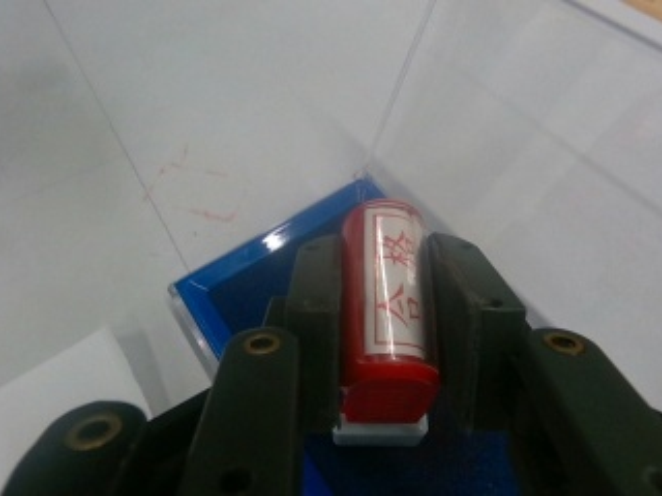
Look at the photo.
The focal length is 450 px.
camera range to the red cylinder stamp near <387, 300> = 0.088 m
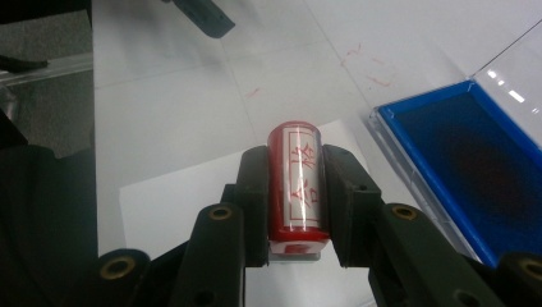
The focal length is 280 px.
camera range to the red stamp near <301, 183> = 0.089 m
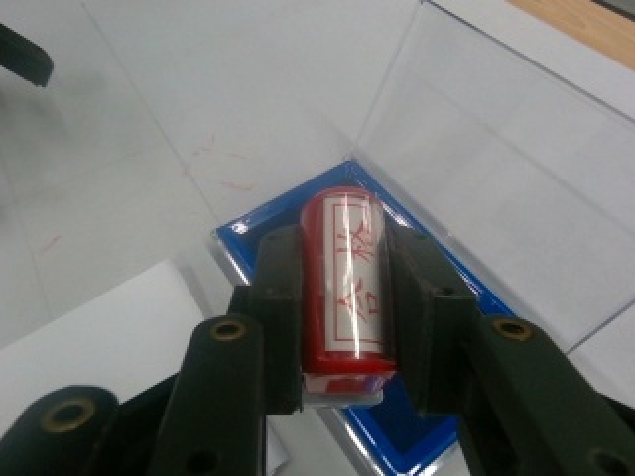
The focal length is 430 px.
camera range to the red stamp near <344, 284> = 0.090 m
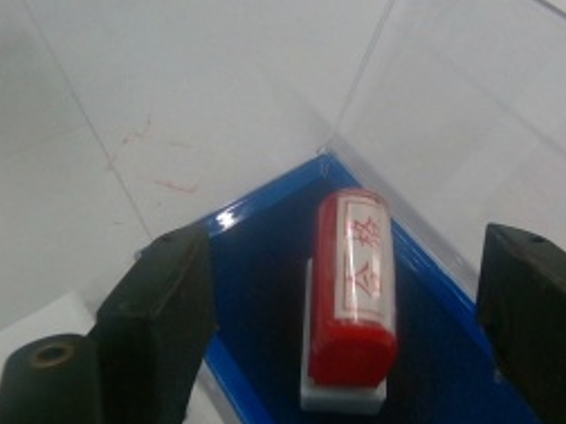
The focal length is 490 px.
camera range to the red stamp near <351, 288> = 0.112 m
